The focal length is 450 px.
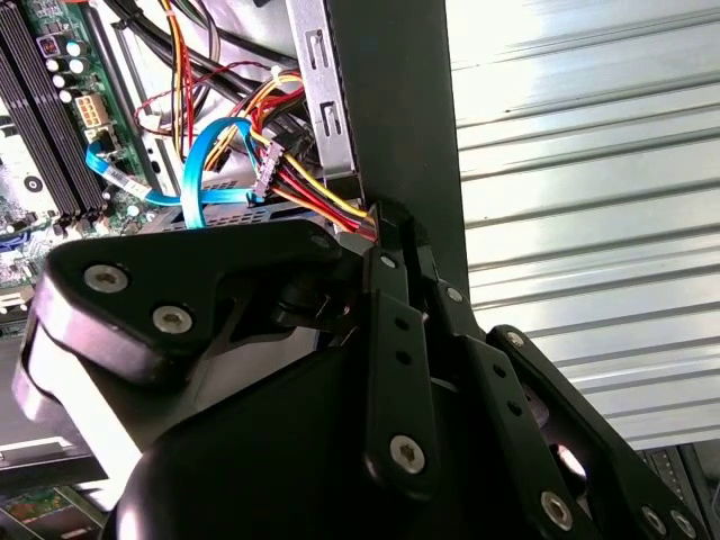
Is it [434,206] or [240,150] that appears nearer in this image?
[434,206]

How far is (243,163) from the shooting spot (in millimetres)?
319

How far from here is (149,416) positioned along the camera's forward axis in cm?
6.8

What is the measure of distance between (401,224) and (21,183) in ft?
1.009

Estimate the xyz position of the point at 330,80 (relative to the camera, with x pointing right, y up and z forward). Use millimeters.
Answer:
(-9, 63, 149)

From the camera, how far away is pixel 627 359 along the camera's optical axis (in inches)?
16.69

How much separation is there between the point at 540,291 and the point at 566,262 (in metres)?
0.033

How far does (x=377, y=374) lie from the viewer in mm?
78

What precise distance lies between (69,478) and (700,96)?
18.31 inches

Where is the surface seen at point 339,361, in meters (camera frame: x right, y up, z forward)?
(-0.004, -0.019, 0.088)

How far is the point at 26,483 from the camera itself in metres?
0.224

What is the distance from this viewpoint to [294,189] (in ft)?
0.539

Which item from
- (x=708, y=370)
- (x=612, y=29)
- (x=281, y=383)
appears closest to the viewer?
(x=281, y=383)

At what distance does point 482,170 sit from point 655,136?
0.130 m

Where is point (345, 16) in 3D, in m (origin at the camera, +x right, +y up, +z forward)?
(-0.004, 0.078, 0.137)

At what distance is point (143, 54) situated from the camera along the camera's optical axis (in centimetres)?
29.1

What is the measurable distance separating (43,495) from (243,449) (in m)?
0.572

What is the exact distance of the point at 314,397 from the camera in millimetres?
77

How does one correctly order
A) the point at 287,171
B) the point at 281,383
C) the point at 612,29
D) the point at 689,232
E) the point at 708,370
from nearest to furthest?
1. the point at 281,383
2. the point at 287,171
3. the point at 612,29
4. the point at 689,232
5. the point at 708,370

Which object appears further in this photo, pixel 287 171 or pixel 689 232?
pixel 689 232

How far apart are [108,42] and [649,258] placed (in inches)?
17.39

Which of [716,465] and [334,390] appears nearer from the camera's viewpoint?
[334,390]

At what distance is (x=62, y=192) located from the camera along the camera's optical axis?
0.312 metres
